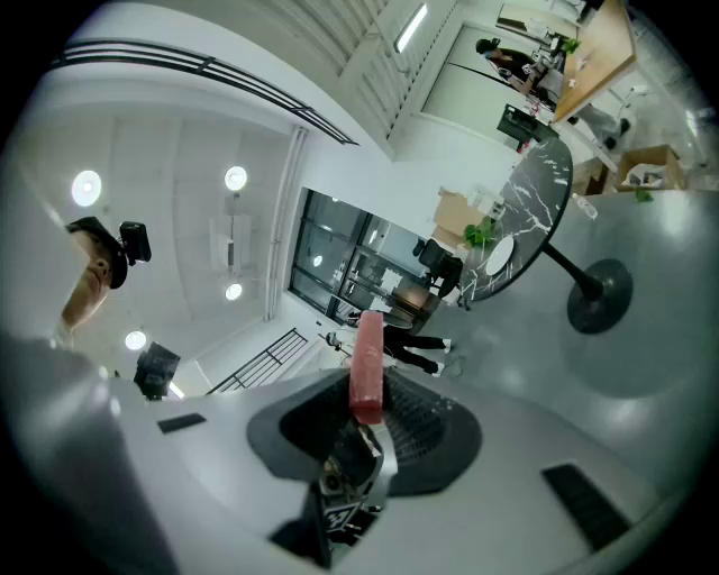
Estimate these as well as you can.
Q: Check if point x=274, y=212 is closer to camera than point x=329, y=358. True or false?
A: true
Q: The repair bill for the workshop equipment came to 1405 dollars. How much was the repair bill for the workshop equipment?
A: The repair bill was 1405 dollars.
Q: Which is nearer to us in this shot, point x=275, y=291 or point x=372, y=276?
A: It's point x=372, y=276.
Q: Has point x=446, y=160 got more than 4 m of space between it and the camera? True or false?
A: false
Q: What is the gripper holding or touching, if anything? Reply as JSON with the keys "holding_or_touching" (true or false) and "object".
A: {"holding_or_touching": true, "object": "reddish elongated block"}
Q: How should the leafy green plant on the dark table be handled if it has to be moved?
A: Gently, from its base, avoiding the leaves.
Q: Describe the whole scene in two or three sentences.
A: A wide, fisheye view shows a bright indoor workspace with white walls, ceiling lights and a grey floor, tilted at an angle. A gripper is in the foreground at the bottom, and a round dark table with white veining stands to the right. Several people are around the room, including one at the left edge wearing a dark cap.
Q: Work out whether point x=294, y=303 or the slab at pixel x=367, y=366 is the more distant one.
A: Point x=294, y=303 is the more distant one.
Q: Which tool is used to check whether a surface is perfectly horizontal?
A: A spirit level.
